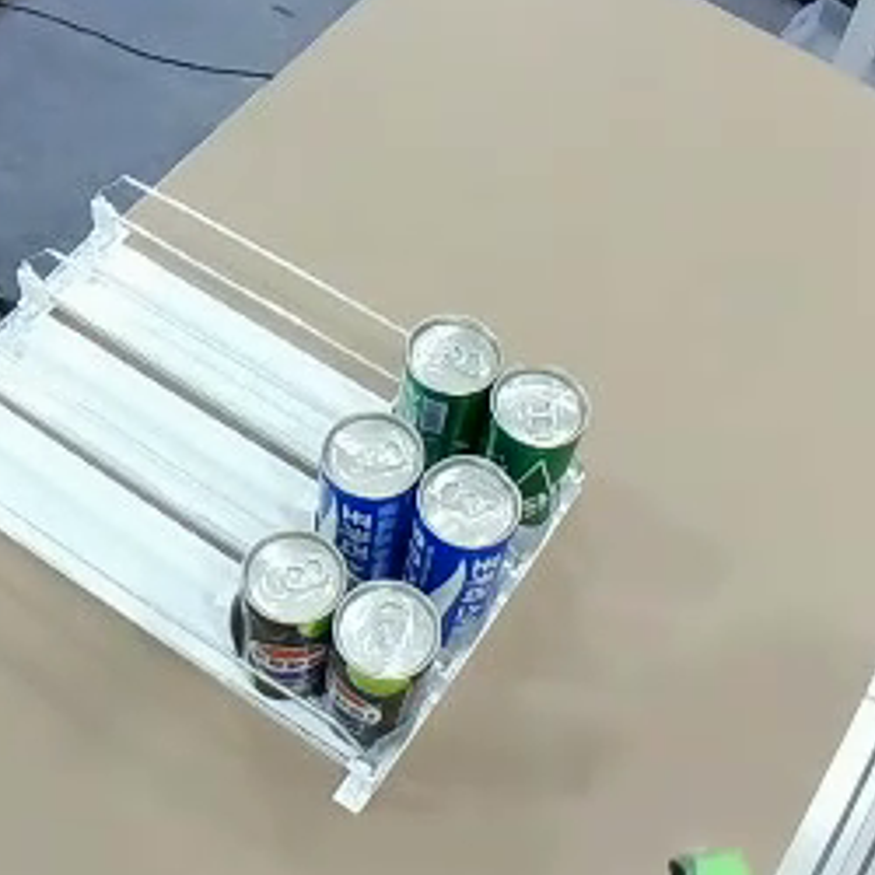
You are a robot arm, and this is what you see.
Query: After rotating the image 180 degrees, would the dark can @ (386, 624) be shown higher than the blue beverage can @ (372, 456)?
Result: Yes.
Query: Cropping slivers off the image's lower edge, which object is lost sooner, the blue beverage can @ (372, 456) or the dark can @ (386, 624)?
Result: The dark can.
